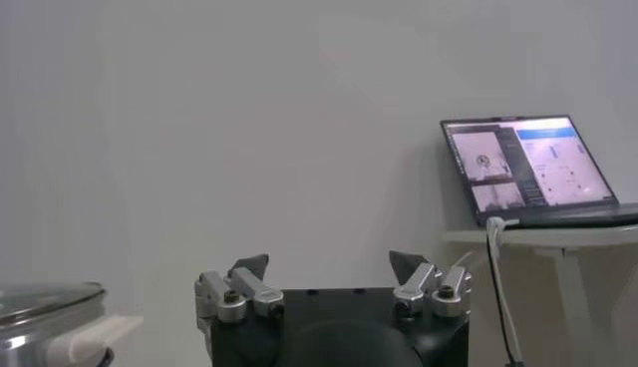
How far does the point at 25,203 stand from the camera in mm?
594

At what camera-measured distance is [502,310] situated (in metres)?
0.504

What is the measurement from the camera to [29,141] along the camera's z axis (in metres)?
0.606

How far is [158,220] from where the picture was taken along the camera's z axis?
628mm

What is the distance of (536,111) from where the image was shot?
0.843 metres

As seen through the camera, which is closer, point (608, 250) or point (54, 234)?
point (608, 250)

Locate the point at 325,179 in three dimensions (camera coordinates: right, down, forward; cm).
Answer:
(0.9, -2.2, 70.2)

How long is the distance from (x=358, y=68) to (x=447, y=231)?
423 millimetres

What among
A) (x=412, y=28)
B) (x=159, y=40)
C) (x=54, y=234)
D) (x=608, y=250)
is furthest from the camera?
(x=412, y=28)

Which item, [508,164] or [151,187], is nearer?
[151,187]

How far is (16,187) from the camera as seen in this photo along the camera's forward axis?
1.949 feet

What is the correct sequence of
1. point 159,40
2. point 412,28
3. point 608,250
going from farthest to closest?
point 412,28, point 159,40, point 608,250

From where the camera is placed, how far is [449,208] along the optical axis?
75.3cm

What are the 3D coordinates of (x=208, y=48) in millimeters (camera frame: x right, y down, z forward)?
(-236, -295, 684)

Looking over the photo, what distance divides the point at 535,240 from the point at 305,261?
405 mm

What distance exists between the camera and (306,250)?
676mm

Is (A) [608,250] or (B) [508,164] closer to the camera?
(A) [608,250]

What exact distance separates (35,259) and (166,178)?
26.7 cm

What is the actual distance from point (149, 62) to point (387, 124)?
517 mm

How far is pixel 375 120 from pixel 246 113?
0.929 ft

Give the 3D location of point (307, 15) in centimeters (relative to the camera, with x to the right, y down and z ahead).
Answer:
(-3.1, -39.2, 73.7)

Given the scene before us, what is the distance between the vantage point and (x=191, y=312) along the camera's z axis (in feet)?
2.045

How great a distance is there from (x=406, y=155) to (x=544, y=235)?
346 mm
